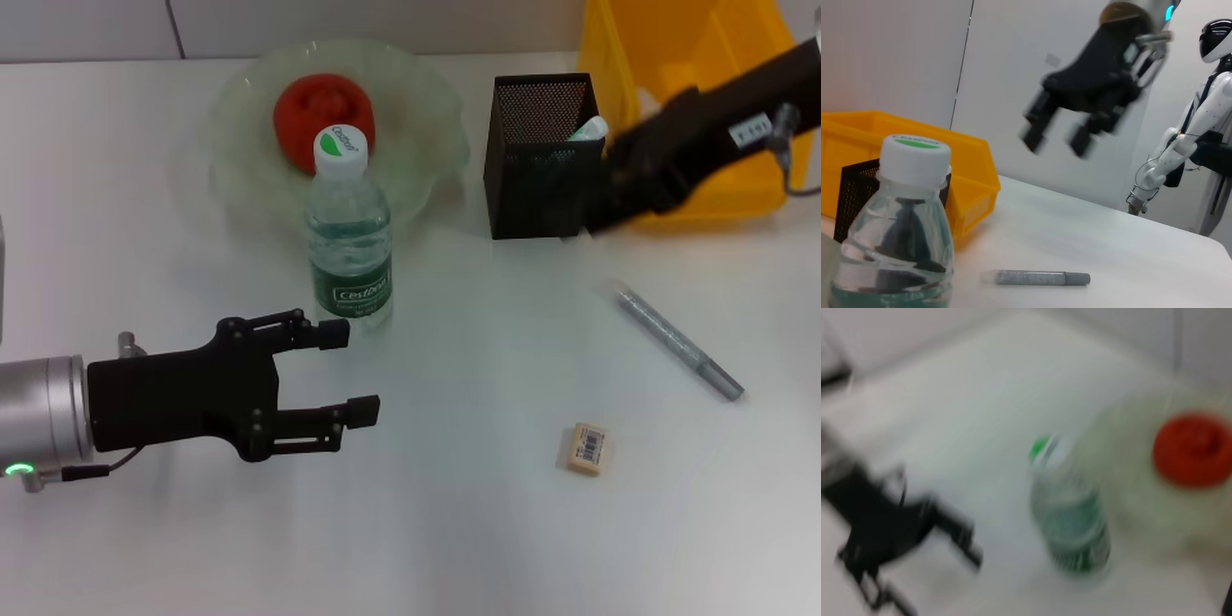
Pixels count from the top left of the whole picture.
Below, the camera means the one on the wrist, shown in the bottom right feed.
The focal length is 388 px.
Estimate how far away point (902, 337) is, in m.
0.764
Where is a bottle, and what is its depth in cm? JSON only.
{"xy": [1072, 526], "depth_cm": 31.3}
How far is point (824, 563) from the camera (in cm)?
47.2
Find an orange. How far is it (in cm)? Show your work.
Location: (1194, 448)
Opposite edges: (1192, 412), (1192, 487)
Size in pixels = 487 - 412 = 75 px
Actual size ~ 7.9 cm
Depth = focal length * actual size / size in pixels = 388 * 7.9 / 75 = 40.9 cm
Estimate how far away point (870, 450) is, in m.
0.601
